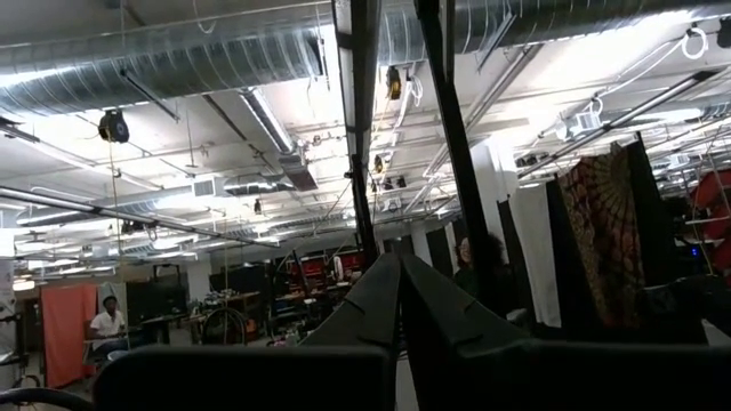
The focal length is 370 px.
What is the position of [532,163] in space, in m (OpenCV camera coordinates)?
(2.554, -0.702, 5.711)

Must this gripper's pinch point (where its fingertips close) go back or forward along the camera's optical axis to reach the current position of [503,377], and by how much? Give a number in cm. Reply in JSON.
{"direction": "back", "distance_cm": 6.5}

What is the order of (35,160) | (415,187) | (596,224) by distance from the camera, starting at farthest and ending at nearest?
1. (415,187)
2. (35,160)
3. (596,224)

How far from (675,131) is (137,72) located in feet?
20.69

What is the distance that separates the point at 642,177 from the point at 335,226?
4.36 metres

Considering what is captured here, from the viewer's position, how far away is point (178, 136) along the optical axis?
4168mm

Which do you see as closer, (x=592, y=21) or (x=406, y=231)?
(x=592, y=21)

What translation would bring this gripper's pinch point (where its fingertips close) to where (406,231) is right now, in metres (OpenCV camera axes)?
(0.613, 0.340, 5.944)

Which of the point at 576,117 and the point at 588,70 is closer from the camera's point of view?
the point at 588,70

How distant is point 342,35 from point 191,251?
4894 mm

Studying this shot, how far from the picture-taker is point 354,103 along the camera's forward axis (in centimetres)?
248.1

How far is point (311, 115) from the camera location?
14.362ft

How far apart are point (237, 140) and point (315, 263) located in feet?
6.97

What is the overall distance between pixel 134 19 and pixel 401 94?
237.9cm

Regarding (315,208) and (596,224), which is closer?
(596,224)

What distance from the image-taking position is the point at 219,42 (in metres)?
2.35

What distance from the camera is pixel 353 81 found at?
220.0 cm

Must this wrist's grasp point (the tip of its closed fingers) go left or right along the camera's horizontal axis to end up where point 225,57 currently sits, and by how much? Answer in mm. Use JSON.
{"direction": "left", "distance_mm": 941}

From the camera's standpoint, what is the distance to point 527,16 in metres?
2.41

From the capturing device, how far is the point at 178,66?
239.1cm

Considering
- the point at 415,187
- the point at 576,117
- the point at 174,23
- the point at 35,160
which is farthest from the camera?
the point at 415,187

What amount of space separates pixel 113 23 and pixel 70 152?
82.15 inches

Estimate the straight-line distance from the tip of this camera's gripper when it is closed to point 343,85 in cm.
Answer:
234.5

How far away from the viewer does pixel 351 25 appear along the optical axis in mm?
1739

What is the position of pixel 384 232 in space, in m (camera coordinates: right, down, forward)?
(0.266, 0.373, 5.979)

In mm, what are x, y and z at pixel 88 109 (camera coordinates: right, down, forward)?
(-1939, -696, 2543)

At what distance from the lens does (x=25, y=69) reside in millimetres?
2260
